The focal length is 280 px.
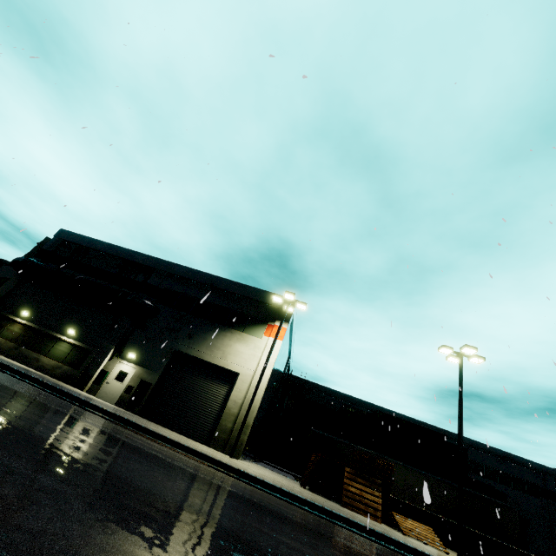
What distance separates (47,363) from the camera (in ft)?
63.2

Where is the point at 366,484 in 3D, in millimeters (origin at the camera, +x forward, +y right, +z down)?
(14586, 4626, 10826)

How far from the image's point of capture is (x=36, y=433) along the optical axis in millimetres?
5094

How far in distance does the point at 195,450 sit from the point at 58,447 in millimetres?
7182

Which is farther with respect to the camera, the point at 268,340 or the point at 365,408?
the point at 365,408

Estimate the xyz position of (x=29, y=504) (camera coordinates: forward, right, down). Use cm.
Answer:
(262, -234, 213)

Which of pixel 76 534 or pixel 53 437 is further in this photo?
pixel 53 437

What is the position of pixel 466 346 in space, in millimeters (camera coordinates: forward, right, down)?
(16359, 11119, 4013)

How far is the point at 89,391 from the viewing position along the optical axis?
59.7 feet

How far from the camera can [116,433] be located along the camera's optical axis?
8969mm

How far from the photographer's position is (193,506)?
4719 millimetres

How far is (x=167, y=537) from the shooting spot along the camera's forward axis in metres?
3.15

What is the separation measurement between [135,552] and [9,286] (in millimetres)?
28613

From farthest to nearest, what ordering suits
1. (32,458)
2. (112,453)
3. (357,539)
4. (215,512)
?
(357,539)
(112,453)
(215,512)
(32,458)

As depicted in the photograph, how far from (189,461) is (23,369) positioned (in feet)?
38.4

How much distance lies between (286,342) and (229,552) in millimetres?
20935

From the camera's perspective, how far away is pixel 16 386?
9930 mm

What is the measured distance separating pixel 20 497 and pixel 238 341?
57.0ft

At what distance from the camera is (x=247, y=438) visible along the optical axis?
1645 cm

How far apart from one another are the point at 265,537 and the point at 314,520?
4.79m

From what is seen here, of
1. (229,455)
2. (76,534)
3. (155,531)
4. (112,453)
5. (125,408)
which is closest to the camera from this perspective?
(76,534)

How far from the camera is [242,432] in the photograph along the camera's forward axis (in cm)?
1659

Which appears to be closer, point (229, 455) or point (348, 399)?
point (229, 455)
